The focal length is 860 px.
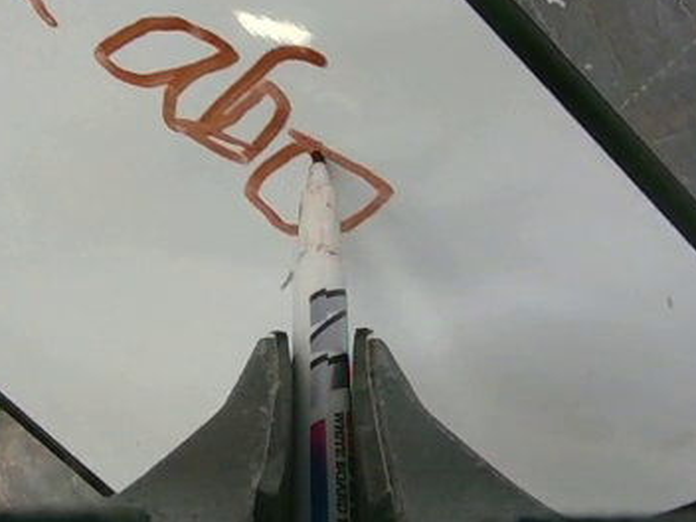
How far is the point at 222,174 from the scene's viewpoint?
0.198m

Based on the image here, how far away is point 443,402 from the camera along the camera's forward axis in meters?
0.212

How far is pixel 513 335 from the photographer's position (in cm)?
19.4

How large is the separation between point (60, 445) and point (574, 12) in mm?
246

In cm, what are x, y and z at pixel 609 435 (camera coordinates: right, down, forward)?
(6.1, 4.1, 20.0)

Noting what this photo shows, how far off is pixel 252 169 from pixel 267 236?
0.058 ft

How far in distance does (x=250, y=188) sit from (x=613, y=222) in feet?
0.264

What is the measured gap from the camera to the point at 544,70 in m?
0.159

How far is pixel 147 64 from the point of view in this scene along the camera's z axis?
18.9cm

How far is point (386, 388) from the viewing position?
0.112 metres

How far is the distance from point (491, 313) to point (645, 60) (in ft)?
0.627

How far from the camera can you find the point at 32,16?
0.192m

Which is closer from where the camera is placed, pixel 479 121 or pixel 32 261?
pixel 479 121

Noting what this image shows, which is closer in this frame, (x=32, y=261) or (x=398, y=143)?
(x=398, y=143)

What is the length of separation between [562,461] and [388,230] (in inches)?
2.87

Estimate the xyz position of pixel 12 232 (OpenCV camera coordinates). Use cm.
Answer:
(-9.2, -0.8, 23.3)

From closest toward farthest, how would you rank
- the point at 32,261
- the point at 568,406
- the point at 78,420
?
1. the point at 568,406
2. the point at 32,261
3. the point at 78,420

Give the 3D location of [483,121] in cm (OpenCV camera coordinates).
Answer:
(2.7, -2.7, 16.8)

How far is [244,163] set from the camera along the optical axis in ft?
0.637

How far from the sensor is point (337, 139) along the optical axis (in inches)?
7.17

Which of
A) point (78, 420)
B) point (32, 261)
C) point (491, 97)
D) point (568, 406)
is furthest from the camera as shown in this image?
point (78, 420)

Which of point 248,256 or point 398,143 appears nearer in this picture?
point 398,143

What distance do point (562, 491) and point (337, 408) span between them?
124 millimetres
